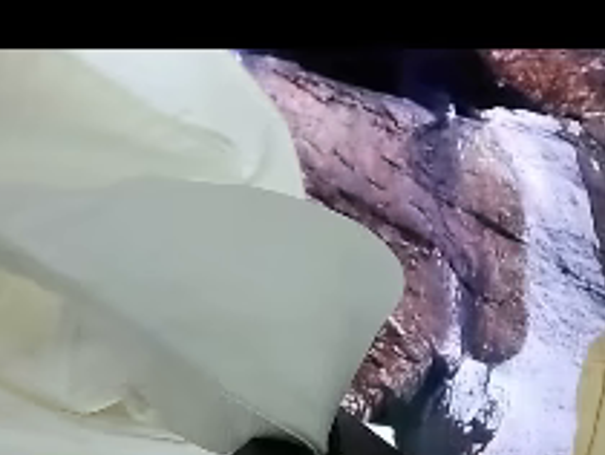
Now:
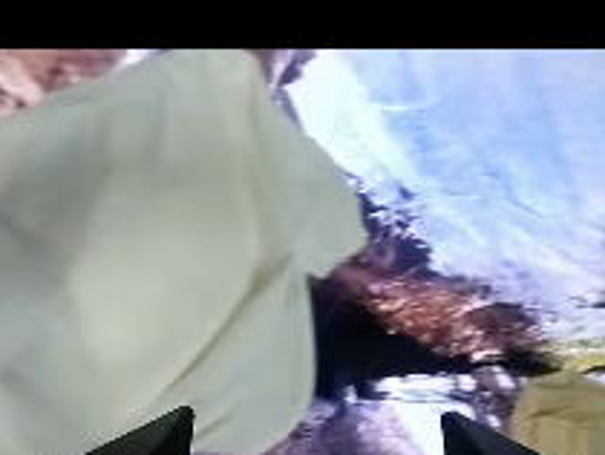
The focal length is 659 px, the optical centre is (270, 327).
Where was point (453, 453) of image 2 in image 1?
on the gripper
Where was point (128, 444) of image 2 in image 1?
on the gripper
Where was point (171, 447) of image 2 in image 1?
on the gripper
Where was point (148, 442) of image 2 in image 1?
on the gripper
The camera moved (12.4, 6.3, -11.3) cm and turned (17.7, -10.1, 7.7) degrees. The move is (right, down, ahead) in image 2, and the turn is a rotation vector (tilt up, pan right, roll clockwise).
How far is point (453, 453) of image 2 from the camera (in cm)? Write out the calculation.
In image 1: it moves with the camera, so can't triangulate
Depth ~ 15.7 cm
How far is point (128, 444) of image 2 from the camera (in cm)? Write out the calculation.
In image 1: it moves with the camera, so can't triangulate
Depth ~ 13.6 cm
